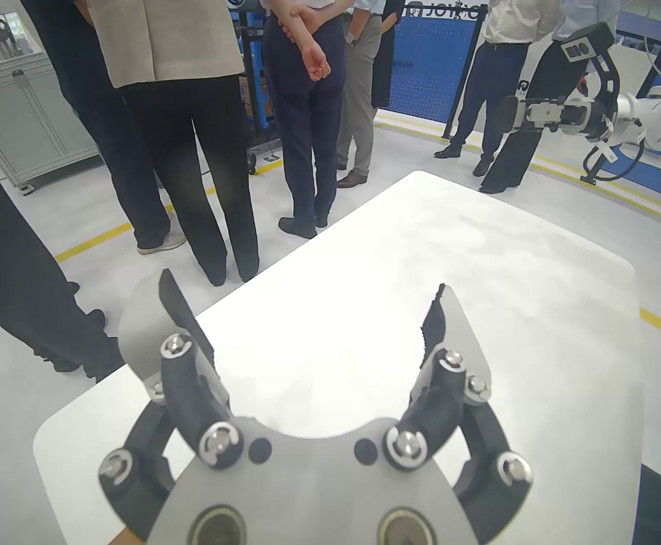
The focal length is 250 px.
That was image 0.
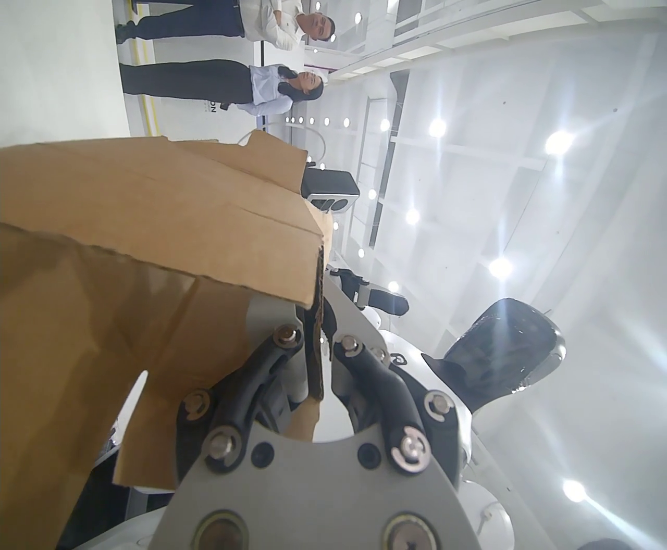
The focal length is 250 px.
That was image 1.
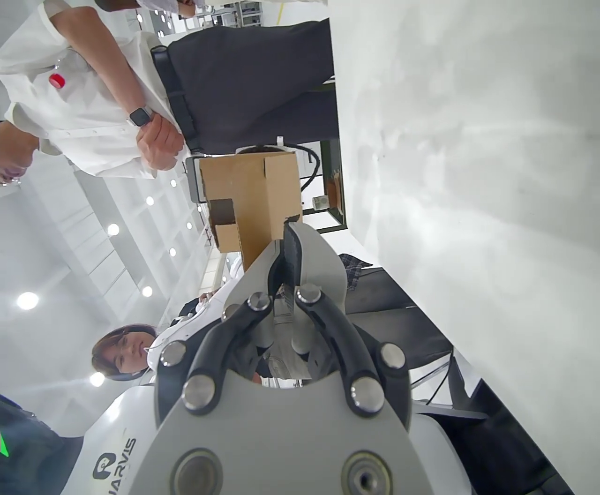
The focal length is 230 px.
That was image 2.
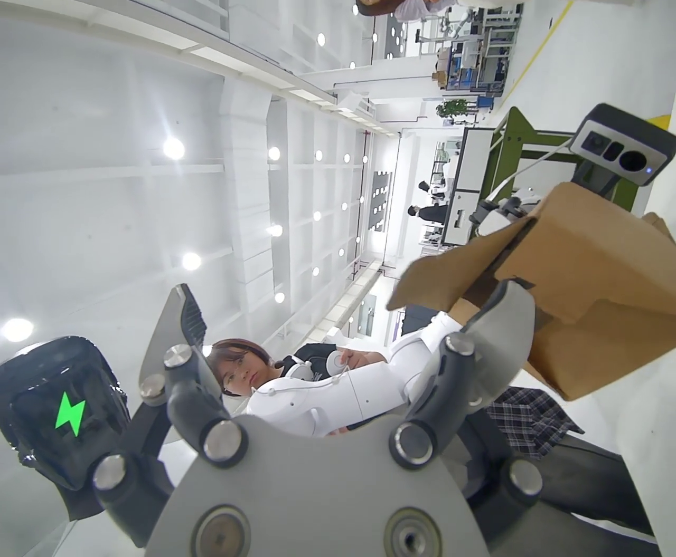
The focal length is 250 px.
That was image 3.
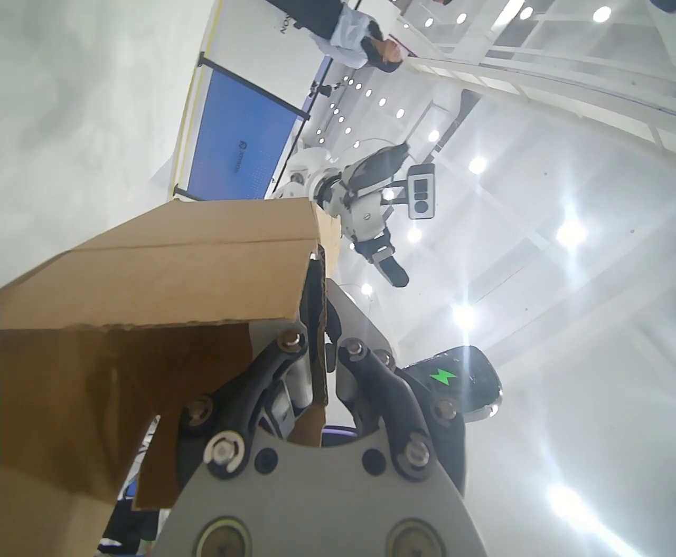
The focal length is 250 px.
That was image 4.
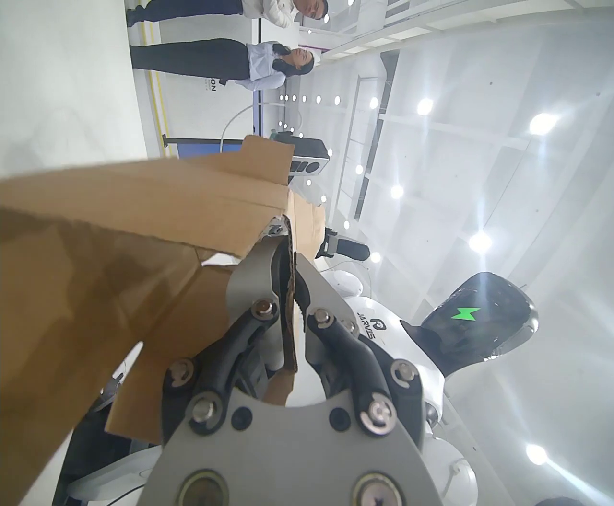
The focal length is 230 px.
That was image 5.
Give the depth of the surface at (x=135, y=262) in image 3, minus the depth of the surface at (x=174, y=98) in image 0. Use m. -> 2.90 meters
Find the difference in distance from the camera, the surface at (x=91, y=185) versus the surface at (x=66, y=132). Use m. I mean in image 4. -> About 0.09 meters
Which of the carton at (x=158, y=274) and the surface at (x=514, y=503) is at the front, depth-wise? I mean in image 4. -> The carton at (x=158, y=274)
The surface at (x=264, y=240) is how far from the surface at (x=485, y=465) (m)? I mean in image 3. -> About 5.00 meters
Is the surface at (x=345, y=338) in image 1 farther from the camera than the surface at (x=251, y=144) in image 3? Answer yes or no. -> No
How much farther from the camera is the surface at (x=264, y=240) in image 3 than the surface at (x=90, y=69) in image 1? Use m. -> 4.49 meters
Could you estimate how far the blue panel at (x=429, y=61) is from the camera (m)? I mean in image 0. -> About 2.40 meters
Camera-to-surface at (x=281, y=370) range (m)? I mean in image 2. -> About 0.69 meters
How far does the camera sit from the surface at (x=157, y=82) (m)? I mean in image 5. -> About 2.23 meters
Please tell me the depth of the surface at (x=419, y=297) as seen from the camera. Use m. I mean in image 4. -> About 4.70 meters
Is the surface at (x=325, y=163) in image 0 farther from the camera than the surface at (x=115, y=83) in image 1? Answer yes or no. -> Yes
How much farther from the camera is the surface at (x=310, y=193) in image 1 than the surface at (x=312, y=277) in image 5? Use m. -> 0.11 meters
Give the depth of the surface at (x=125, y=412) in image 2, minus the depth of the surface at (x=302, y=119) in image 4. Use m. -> -2.32 meters
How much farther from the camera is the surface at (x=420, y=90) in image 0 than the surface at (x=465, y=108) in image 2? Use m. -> 2.39 meters
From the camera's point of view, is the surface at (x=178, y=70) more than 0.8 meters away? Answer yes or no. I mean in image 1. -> Yes
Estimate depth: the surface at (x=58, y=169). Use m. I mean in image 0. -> About 2.17 meters
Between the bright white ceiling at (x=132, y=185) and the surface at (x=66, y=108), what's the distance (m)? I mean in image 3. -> About 1.13 meters
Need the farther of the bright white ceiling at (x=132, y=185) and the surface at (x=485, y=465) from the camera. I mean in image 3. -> The bright white ceiling at (x=132, y=185)
